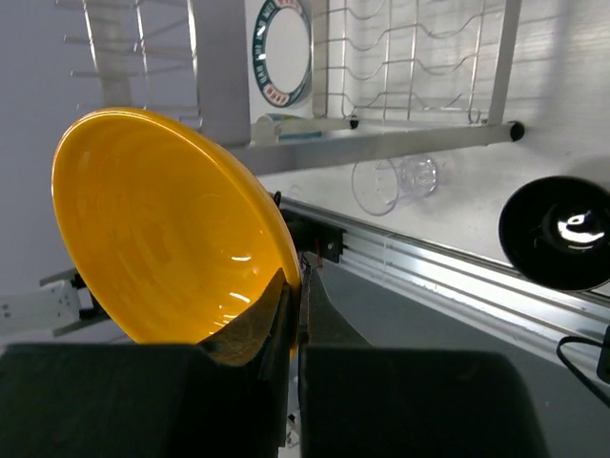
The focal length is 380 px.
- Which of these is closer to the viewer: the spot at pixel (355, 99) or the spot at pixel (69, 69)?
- the spot at pixel (355, 99)
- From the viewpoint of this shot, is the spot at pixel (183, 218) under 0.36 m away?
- yes
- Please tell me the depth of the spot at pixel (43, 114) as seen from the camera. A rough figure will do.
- about 0.69 m
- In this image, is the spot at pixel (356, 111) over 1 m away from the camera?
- no
